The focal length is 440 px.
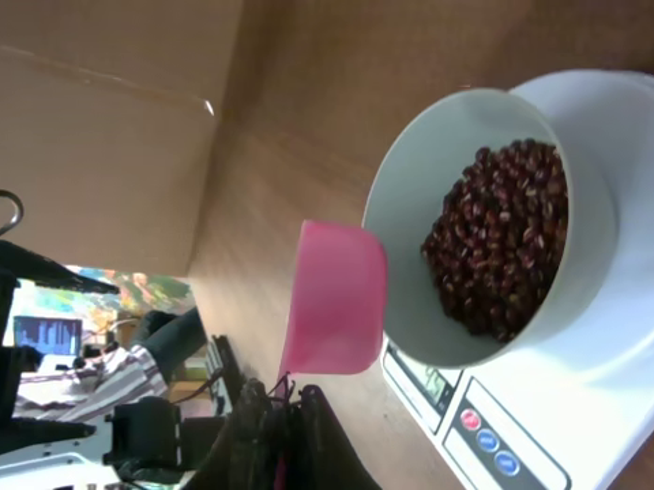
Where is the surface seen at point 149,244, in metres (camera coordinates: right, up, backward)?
(-0.405, 0.001, -0.978)

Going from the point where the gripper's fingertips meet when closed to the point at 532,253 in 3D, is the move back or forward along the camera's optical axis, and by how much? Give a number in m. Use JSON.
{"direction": "forward", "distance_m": 0.105}

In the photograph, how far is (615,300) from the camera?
0.178 m

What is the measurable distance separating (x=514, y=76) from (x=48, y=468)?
1.804ft

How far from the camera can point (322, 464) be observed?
0.199ft

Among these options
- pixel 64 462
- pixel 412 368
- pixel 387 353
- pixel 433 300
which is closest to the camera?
pixel 433 300

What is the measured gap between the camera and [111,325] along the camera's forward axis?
2.507 meters

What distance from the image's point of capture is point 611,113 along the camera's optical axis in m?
0.185

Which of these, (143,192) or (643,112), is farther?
(143,192)

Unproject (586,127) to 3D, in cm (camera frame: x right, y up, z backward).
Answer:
(10.7, 4.9, -19.1)

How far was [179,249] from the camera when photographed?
1010 millimetres

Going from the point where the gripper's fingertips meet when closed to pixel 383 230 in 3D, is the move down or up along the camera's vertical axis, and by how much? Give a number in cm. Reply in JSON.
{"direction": "up", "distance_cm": 4.3}

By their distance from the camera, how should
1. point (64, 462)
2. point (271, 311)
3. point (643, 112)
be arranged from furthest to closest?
point (271, 311), point (64, 462), point (643, 112)

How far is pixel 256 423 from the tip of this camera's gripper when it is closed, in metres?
0.024

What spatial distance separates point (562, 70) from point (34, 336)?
271.5 centimetres

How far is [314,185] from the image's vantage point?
1.642 feet

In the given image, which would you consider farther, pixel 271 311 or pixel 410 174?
pixel 271 311

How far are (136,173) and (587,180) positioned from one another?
0.909 meters

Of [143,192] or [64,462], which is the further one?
[143,192]

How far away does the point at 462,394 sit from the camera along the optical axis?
0.853 feet

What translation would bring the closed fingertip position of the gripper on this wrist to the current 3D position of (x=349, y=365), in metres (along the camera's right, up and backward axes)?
(0.013, 0.007, -0.010)

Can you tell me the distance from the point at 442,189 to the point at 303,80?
372 millimetres

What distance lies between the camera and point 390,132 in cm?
38.7

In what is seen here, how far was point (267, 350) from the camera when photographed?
1.853ft

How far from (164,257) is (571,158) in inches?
38.08

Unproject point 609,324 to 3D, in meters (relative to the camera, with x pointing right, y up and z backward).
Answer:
(0.109, -0.031, -0.180)

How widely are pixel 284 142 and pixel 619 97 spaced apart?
0.453 meters
